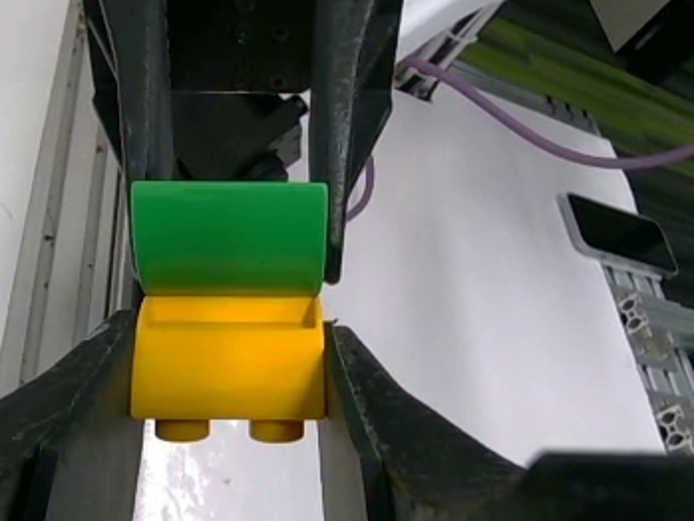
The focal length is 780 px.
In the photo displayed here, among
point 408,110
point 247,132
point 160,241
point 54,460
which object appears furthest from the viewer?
point 408,110

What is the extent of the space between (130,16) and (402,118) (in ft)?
2.171

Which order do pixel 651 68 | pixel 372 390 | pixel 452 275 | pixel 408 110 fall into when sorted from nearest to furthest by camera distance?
pixel 372 390 < pixel 452 275 < pixel 408 110 < pixel 651 68

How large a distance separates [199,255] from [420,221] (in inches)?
23.82

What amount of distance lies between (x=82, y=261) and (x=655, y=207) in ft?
8.982

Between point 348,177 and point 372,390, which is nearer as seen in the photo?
point 372,390

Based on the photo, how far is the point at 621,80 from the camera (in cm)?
341.8

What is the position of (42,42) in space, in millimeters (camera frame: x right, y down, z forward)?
(-245, -175, 603)

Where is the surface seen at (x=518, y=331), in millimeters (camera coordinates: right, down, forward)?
(149, 62, 712)

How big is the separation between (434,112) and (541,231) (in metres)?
0.166

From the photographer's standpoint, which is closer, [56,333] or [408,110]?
[56,333]

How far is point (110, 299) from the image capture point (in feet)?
1.693

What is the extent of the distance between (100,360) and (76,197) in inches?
18.34

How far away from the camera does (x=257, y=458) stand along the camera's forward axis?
19.61 inches

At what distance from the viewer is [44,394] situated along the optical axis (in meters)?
0.099

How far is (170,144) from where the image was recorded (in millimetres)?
160

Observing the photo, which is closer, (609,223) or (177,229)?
(177,229)

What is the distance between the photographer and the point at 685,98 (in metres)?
3.664

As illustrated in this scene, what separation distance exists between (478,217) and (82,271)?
1.319 ft

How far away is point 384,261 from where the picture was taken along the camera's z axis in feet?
2.196

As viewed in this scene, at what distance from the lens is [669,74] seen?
3.610 m

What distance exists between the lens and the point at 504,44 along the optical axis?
3.026 meters

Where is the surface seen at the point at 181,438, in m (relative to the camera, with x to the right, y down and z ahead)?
(-0.028, 0.030, 0.129)
